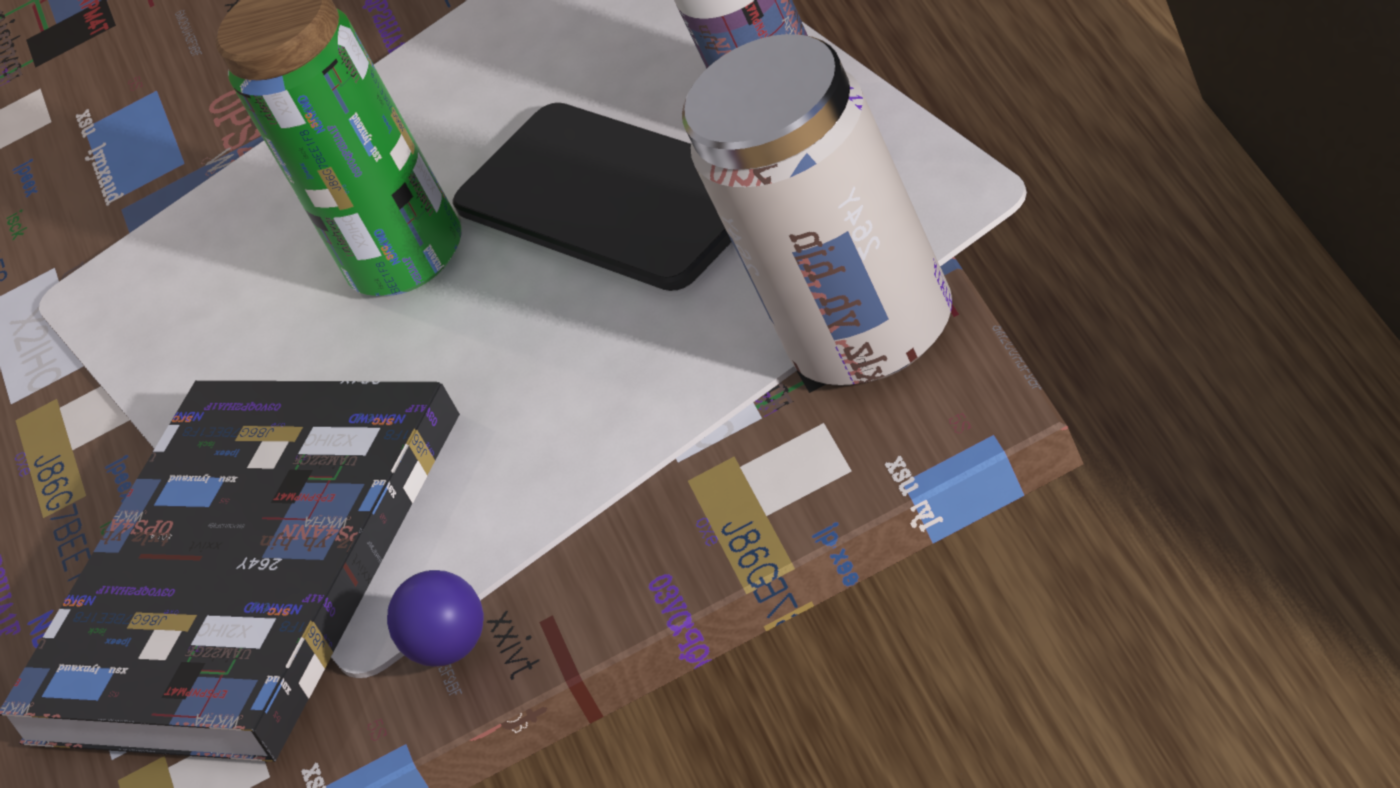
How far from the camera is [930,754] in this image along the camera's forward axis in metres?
2.441

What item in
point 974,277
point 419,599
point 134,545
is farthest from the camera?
point 974,277

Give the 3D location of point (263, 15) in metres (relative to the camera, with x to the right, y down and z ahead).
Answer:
(-0.195, -0.169, 1.692)

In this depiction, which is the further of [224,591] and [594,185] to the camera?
[594,185]

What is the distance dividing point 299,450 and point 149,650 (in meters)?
0.118

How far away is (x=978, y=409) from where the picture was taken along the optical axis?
5.151 feet

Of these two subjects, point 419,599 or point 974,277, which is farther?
point 974,277

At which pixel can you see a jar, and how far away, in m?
[340,142], 1.702 m

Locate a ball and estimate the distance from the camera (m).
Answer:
[435, 618], 1.546 m

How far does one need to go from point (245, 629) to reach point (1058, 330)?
117.9 centimetres

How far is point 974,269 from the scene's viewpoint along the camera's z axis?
2.766 m

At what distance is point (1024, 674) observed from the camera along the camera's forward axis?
8.074 ft

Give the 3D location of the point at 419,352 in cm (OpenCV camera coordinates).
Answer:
(-12.8, -1.9, 173.1)

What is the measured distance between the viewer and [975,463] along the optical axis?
1.548m

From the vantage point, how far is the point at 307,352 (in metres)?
1.762

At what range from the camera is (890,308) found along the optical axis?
1573 millimetres

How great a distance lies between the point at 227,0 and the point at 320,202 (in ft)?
1.055

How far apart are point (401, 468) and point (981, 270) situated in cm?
117.0

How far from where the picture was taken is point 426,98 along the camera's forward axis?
6.149 feet
